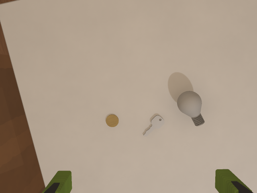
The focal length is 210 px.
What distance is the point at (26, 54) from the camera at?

13.7 in

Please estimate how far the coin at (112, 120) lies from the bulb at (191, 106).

5.3 in

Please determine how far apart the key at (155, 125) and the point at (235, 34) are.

7.8 in

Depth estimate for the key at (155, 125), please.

14.0 in

